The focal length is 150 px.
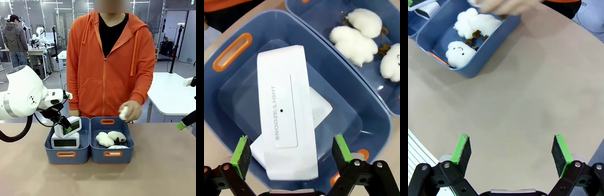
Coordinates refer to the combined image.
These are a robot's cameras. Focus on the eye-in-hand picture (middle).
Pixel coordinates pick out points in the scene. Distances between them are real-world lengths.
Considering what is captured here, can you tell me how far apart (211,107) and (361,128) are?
284 millimetres

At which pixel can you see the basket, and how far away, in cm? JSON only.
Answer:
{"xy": [211, 106], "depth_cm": 22.2}

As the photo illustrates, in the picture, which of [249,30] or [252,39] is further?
[252,39]

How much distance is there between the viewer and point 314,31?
200mm

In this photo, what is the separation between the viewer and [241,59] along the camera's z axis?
249mm

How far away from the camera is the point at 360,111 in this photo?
268mm

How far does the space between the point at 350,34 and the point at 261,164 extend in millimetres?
264

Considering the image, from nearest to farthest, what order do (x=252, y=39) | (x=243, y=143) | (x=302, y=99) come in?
(x=243, y=143) → (x=302, y=99) → (x=252, y=39)

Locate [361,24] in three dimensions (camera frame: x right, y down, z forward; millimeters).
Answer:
(115, -140, 246)

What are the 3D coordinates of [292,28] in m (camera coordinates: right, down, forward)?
(-0.014, -0.113, 0.222)

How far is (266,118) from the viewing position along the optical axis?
0.552ft

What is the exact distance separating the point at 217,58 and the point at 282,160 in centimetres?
17.6

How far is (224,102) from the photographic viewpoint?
0.26 meters

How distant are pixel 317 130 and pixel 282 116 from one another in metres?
0.12

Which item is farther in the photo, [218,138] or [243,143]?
[218,138]

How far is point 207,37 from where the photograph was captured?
45.30 inches

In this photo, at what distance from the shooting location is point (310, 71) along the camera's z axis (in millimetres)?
281

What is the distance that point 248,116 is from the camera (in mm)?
264
